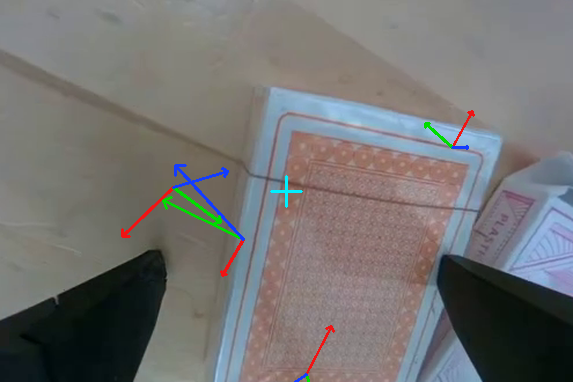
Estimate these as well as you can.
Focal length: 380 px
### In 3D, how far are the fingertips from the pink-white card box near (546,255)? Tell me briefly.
The pink-white card box near (546,255) is 78 millimetres away.

